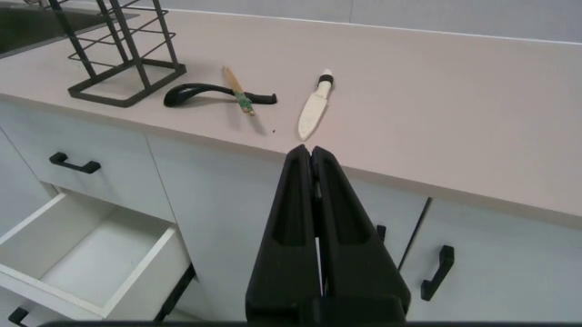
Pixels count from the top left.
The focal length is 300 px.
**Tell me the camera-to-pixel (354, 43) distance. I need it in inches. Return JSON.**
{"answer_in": 27.4}

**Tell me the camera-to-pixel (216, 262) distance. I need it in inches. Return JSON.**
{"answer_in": 24.5}

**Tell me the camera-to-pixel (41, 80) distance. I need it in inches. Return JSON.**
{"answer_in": 20.5}

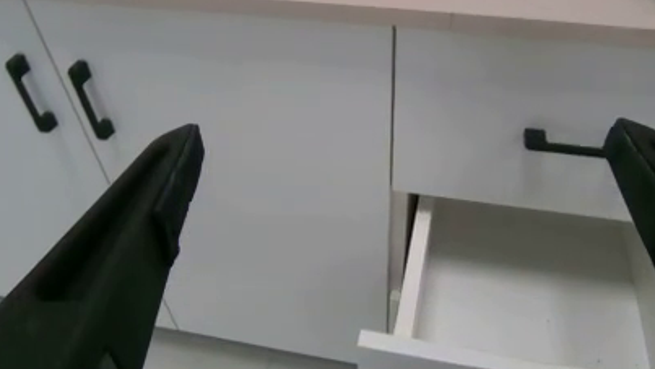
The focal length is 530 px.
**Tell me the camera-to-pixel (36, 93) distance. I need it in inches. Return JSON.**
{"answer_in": 25.8}

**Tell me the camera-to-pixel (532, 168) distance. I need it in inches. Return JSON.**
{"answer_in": 21.9}

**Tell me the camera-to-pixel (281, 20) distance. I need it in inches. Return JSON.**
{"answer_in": 20.0}

